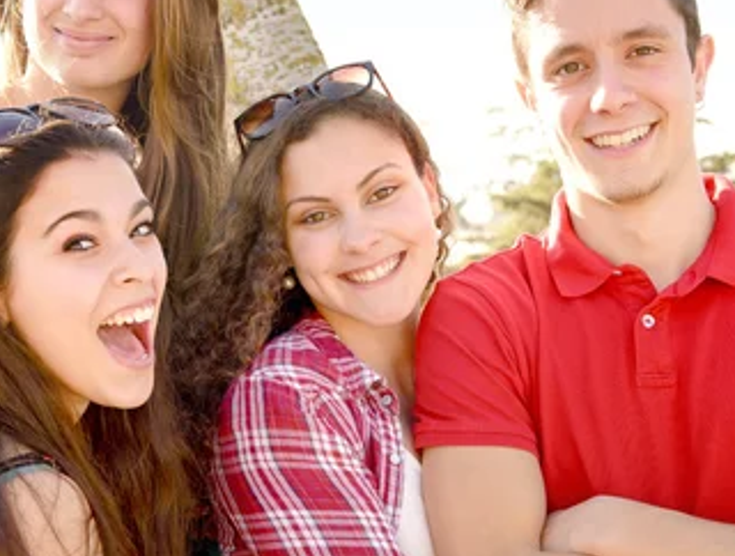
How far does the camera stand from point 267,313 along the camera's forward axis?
8.20 ft

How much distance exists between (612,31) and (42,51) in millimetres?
1316

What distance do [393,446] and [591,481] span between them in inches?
15.0

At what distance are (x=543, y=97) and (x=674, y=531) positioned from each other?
98 cm

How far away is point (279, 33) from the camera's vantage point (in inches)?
182

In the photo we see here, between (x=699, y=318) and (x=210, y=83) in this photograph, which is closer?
(x=699, y=318)

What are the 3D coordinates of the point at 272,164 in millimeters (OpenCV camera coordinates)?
(-191, -228, 2599)

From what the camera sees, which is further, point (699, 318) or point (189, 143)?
point (189, 143)

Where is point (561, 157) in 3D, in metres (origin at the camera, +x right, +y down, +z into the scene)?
(0.41, -0.25, 2.72)

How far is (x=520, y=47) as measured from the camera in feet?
9.33

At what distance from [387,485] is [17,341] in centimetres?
70

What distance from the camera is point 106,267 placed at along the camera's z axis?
2.25 m

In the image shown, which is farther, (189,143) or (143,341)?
(189,143)

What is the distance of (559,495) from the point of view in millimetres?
2443

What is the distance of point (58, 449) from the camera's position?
83.7 inches

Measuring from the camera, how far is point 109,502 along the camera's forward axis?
2109mm

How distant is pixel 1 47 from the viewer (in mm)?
3318

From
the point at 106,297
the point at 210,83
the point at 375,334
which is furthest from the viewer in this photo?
the point at 210,83

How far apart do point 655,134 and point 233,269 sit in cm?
89

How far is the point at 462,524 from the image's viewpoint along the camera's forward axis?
7.55ft

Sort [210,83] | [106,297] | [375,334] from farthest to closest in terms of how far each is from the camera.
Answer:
[210,83] > [375,334] > [106,297]

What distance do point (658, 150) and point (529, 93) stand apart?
1.17ft

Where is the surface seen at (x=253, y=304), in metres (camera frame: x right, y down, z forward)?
(-0.22, 0.05, 2.50)
